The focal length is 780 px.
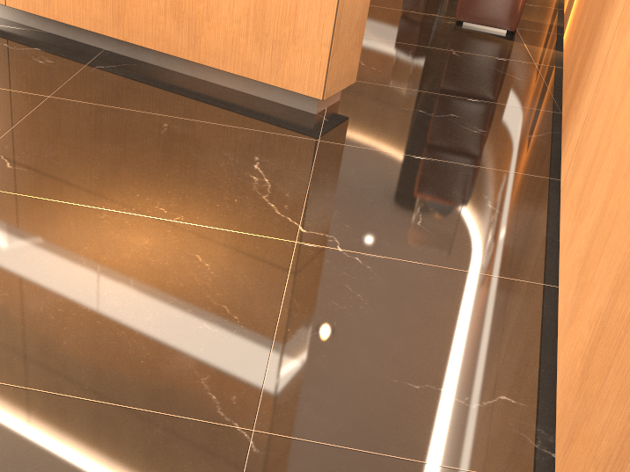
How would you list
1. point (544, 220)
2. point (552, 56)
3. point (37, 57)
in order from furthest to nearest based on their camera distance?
point (552, 56)
point (37, 57)
point (544, 220)

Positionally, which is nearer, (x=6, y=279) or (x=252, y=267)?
(x=6, y=279)

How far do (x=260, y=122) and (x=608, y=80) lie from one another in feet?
5.40

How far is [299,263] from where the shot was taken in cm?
274

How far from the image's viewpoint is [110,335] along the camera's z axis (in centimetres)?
224

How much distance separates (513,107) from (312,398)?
295 cm

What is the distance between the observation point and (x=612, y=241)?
1.96 metres

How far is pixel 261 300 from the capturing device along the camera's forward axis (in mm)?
2507

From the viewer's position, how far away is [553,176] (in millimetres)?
3760

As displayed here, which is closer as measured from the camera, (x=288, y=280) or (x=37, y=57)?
(x=288, y=280)

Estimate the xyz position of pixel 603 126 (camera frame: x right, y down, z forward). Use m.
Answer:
(0.96, -0.36, 2.66)

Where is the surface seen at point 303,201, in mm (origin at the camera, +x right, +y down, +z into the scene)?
(-49, -138, 3157)

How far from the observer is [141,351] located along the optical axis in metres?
2.20

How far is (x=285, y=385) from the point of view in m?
2.16

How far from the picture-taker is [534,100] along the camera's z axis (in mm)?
4746

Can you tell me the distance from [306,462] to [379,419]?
0.89 ft

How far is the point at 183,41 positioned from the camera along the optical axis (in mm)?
4162

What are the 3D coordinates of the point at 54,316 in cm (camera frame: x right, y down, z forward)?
(-77, 24, 227)

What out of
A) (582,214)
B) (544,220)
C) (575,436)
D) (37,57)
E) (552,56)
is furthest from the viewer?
(552,56)

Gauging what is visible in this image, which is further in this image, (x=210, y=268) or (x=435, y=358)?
(x=210, y=268)

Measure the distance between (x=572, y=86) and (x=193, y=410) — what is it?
2.93m

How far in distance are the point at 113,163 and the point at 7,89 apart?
96 centimetres

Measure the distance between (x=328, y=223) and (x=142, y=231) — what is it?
28.2 inches
